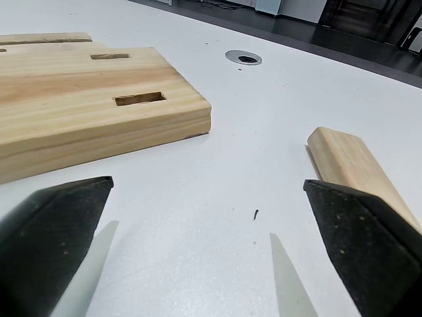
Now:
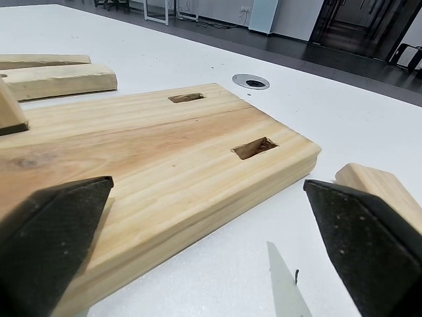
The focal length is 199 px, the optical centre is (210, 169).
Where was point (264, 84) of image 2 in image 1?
[256, 60]
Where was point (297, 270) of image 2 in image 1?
[257, 210]
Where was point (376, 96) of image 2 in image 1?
[369, 74]
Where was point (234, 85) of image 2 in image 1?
[226, 60]
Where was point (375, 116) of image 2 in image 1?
[363, 92]
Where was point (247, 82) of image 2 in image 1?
[240, 57]
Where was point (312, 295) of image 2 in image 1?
[267, 229]
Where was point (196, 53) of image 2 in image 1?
[193, 29]
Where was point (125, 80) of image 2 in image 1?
hidden
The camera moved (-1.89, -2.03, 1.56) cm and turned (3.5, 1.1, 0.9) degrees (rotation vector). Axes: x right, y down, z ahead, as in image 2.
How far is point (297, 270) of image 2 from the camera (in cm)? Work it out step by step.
Match in image 1: (257, 210)
Lens distortion: small
Without the rotation = (257, 210) rotated by (-3.5, -1.1, -0.9) degrees = (254, 222)
Shift in y = 222 − 270 = -48 px
Pixels from centre = 222 − 169 = 53 px
Depth = (focal length × move down − pixels from centre × move ahead) ÷ shift = (199 × (-2.03) − 53 × 1.56) ÷ (-48) = (-403.97 − 82.68) ÷ (-48) = -486.65 ÷ (-48) = 10.1 cm
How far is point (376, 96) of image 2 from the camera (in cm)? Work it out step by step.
Match in image 1: (369, 74)
Lens distortion: small
Without the rotation = (369, 74) rotated by (-3.5, -1.1, -0.9) degrees = (357, 87)
Shift in x = 357 − 376 = -19 px
Pixels from centre = 357 − 210 = 147 px
Depth = (focal length × move right − pixels from centre × move ahead) ÷ shift = (199 × (-1.89) − 147 × 1.56) ÷ (-19) = (-376.11 − 229.32) ÷ (-19) = -605.43 ÷ (-19) = 31.9 cm
